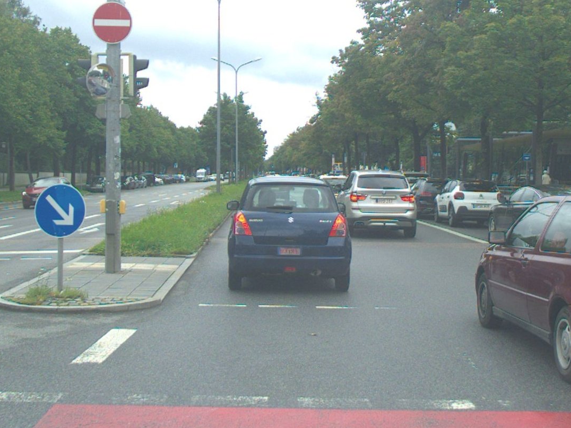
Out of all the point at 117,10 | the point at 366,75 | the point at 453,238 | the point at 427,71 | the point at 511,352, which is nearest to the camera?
the point at 511,352

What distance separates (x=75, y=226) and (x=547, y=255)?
17.5 feet

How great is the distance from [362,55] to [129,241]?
33233mm

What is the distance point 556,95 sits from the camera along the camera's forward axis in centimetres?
2713

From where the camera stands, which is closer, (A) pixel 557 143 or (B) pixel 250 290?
(B) pixel 250 290

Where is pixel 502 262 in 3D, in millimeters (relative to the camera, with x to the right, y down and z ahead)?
(2167, 457, 8552)

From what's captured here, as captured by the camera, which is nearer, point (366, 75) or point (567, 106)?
point (567, 106)

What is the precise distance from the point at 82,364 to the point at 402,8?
45280mm

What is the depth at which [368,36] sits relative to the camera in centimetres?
4845

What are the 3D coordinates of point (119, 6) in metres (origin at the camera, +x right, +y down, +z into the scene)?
(-2.46, -2.93, 12.57)

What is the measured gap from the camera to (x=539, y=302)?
7306 millimetres

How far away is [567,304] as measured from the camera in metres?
6.55

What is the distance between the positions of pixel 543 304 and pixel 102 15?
26.3 ft

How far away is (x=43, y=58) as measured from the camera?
6544 cm

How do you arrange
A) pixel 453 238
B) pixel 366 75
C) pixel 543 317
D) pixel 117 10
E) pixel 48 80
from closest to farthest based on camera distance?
pixel 543 317 → pixel 117 10 → pixel 453 238 → pixel 366 75 → pixel 48 80

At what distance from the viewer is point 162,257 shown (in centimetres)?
1517

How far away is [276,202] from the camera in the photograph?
443 inches

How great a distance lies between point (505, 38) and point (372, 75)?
23645mm

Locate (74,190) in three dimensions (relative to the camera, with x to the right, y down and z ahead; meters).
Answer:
(-2.44, -0.27, 9.92)

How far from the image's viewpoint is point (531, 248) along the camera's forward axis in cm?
782

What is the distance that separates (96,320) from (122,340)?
1.11 m

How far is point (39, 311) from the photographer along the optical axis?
9564mm

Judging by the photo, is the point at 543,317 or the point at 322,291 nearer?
the point at 543,317
